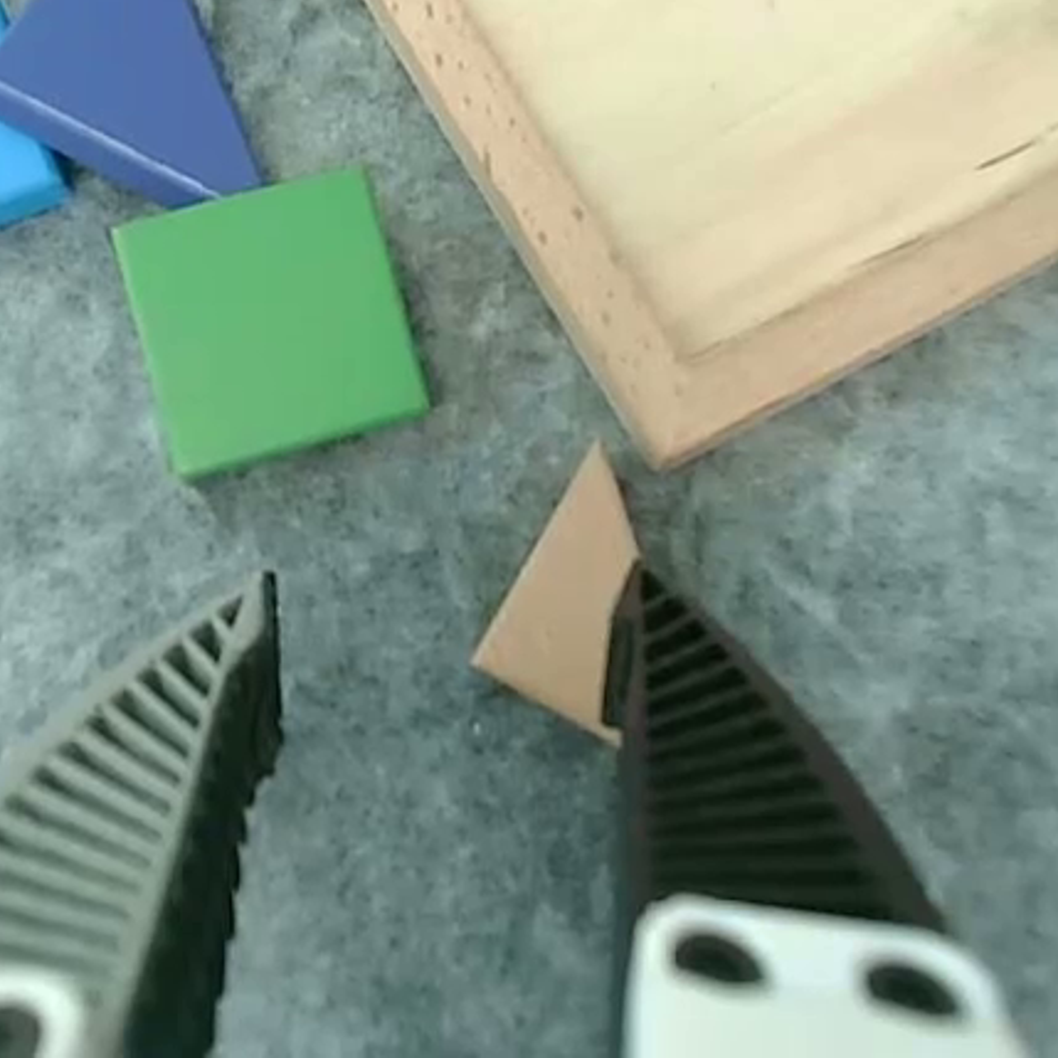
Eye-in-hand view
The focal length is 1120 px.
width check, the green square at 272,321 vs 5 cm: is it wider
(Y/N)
N

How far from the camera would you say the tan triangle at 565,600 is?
About 13.4 cm

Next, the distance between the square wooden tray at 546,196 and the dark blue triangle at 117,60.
About 5.8 cm

